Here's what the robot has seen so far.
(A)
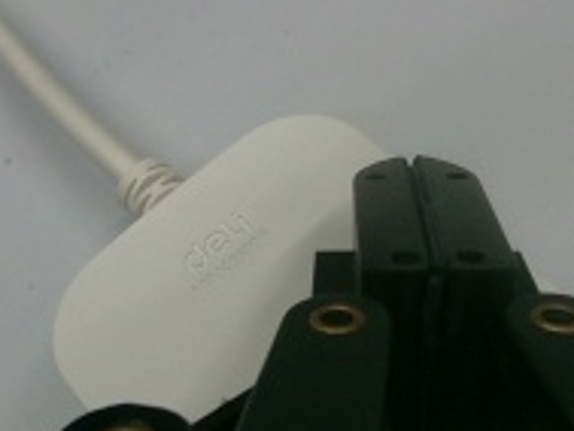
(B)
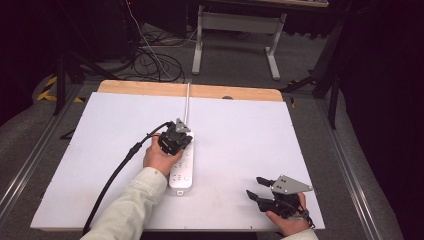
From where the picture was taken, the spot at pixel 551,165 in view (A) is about 15.3 cm away.
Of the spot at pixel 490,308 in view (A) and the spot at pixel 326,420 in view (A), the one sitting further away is the spot at pixel 490,308 in view (A).
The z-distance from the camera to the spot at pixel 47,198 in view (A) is 16.9 cm.
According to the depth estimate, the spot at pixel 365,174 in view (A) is 12.0 cm from the camera.
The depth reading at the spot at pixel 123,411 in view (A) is 6.8 cm.
